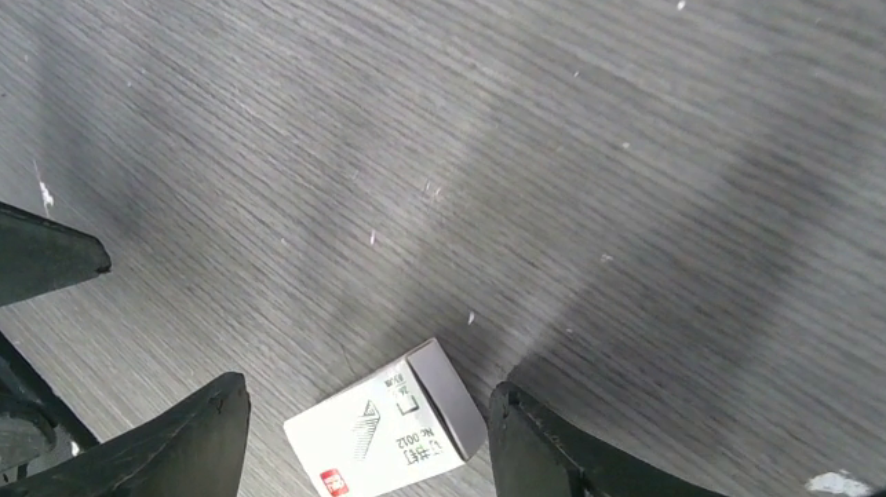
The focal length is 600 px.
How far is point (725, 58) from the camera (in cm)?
10.8
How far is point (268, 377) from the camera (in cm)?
20.3
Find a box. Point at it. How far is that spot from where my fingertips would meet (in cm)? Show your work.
Where the fingertips would meet: at (365, 390), depth: about 14.9 cm
Box: at (397, 430), depth: about 15.5 cm
Forward = object depth - fingertip depth = 15.5 - 14.9 = 0.6 cm
Right of the fingertips: about 0.8 cm
Down from the fingertips: about 1.1 cm
Straight-line distance = sqrt(forward^2 + right^2 + down^2) = sqrt(0.6^2 + 0.8^2 + 1.1^2) = 1.5 cm
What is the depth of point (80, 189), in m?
0.233
